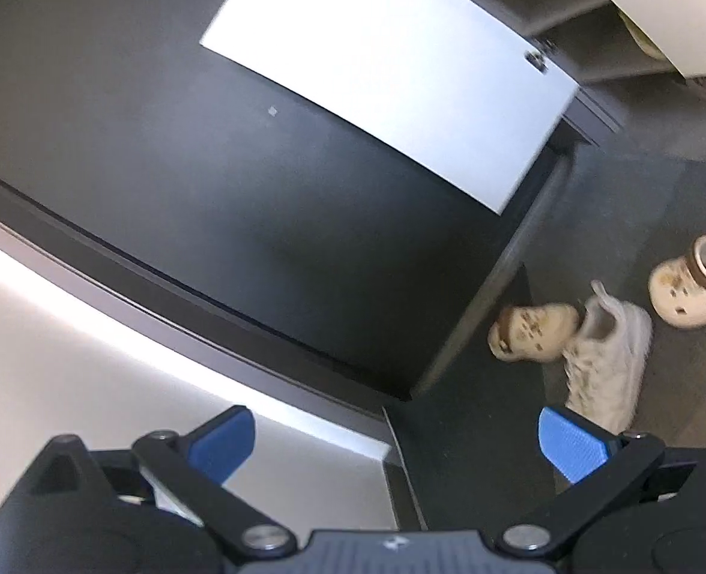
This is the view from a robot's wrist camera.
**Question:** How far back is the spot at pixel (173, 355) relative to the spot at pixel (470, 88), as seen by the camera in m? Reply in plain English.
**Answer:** Relative to the spot at pixel (470, 88), the spot at pixel (173, 355) is further back by 0.222 m.

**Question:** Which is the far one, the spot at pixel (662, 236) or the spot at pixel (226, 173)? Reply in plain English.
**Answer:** Out of the spot at pixel (662, 236) and the spot at pixel (226, 173), the one further from the camera is the spot at pixel (226, 173).

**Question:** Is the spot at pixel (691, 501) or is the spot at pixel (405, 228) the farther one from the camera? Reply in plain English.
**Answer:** Of the spot at pixel (691, 501) and the spot at pixel (405, 228), the one sitting further away is the spot at pixel (405, 228).

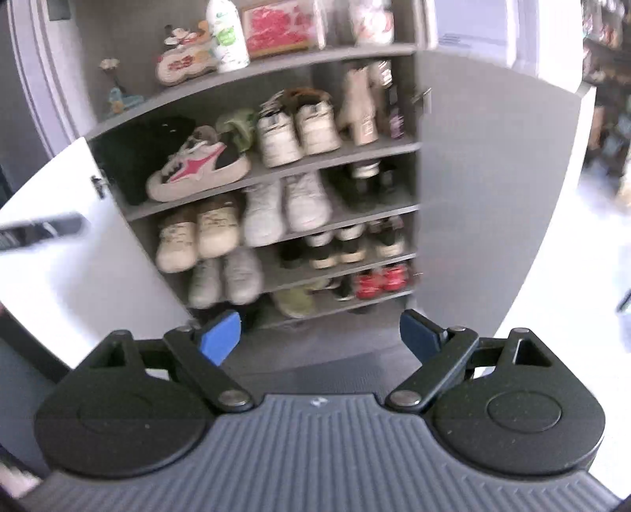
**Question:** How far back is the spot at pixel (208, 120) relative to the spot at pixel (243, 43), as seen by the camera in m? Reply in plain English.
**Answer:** Relative to the spot at pixel (243, 43), the spot at pixel (208, 120) is further back by 0.259 m.

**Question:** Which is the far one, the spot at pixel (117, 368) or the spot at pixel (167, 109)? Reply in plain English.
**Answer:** Out of the spot at pixel (117, 368) and the spot at pixel (167, 109), the one further from the camera is the spot at pixel (167, 109).

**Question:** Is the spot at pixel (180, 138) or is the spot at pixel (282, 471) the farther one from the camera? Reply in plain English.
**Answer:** Of the spot at pixel (180, 138) and the spot at pixel (282, 471), the one sitting further away is the spot at pixel (180, 138).

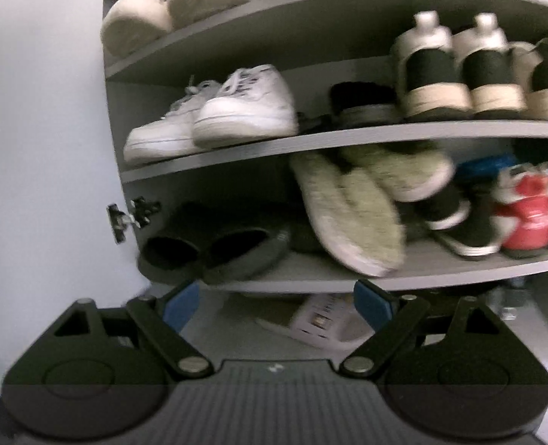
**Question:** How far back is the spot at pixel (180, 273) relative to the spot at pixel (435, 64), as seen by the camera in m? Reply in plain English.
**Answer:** Relative to the spot at pixel (435, 64), the spot at pixel (180, 273) is further back by 0.129 m.

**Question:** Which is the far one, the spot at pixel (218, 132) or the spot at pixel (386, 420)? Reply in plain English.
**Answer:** Out of the spot at pixel (218, 132) and the spot at pixel (386, 420), the one further from the camera is the spot at pixel (218, 132).

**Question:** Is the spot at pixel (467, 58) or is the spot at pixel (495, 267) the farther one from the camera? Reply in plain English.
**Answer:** Of the spot at pixel (467, 58) and the spot at pixel (495, 267), the one sitting further away is the spot at pixel (495, 267).

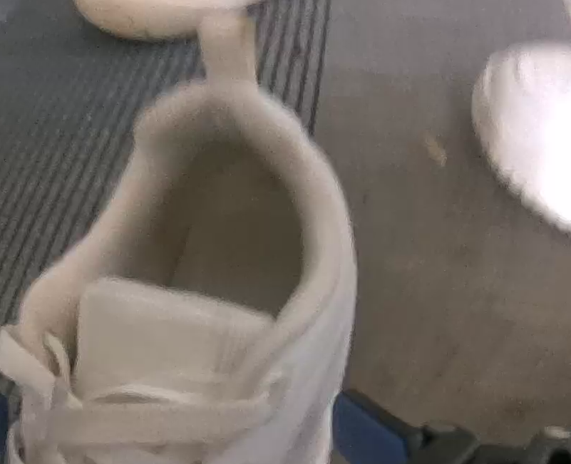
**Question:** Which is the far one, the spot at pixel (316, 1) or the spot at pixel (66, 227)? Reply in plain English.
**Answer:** Out of the spot at pixel (316, 1) and the spot at pixel (66, 227), the one further from the camera is the spot at pixel (316, 1).

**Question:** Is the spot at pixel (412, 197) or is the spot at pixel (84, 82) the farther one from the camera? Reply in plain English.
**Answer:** Of the spot at pixel (412, 197) and the spot at pixel (84, 82), the one sitting further away is the spot at pixel (84, 82).

